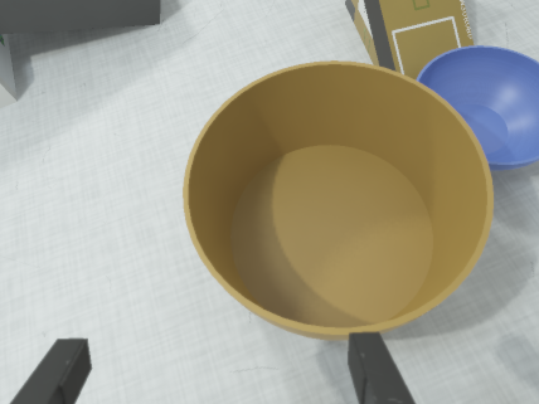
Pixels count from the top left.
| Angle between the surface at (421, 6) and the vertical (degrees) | 59° |
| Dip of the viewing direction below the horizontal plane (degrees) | 64° |
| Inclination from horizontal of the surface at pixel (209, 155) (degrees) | 85° |
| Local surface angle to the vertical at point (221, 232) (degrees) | 9° |
